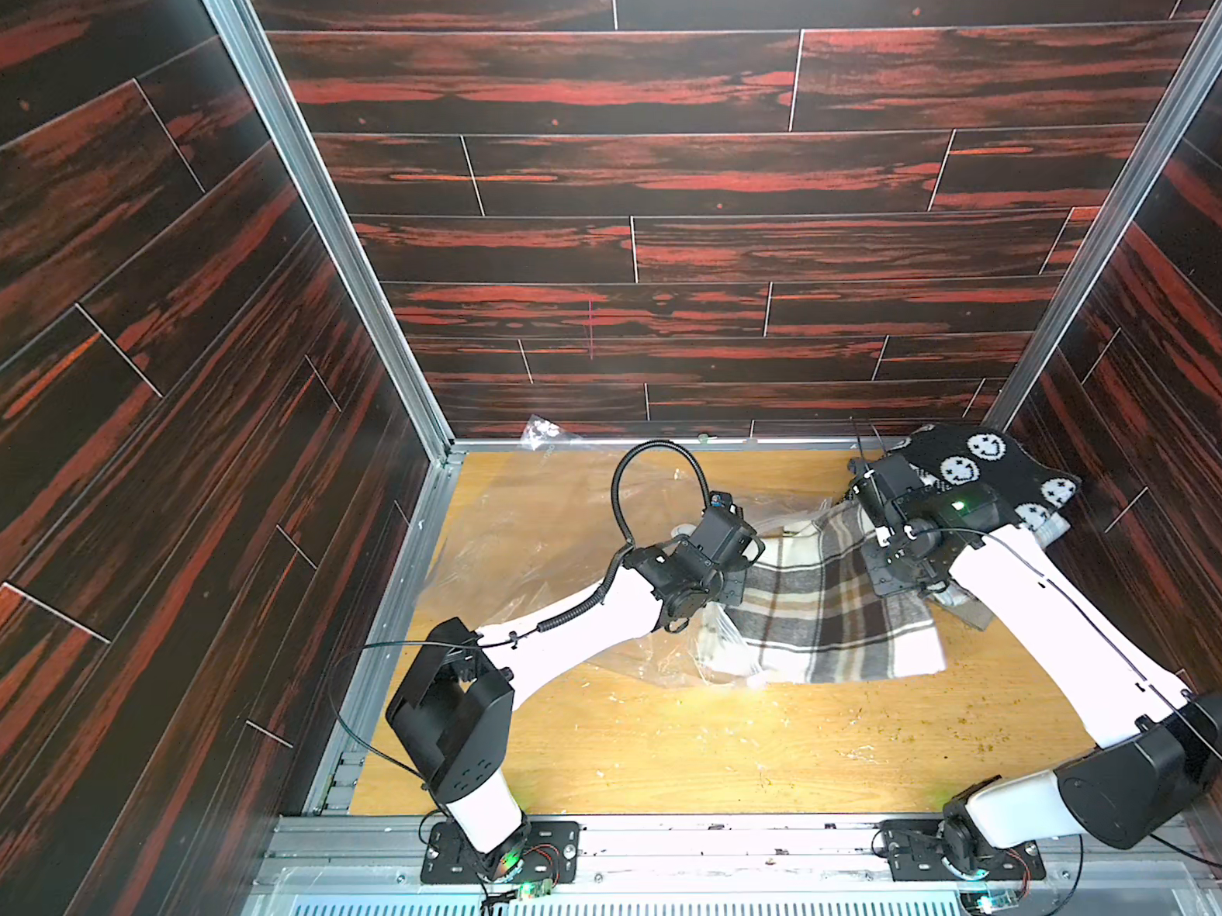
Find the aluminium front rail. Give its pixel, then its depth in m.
(625, 868), 0.744 m
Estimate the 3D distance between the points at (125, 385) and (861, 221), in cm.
93.1
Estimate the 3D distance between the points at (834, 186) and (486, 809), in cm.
91.7
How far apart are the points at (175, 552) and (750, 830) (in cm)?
77.7
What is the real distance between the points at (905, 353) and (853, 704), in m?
0.64
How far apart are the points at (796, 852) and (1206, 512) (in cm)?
69.0
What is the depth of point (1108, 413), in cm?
89.6
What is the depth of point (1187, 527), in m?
0.76
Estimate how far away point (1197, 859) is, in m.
0.44
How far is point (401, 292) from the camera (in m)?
0.98
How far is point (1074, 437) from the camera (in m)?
0.97
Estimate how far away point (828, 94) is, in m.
0.74
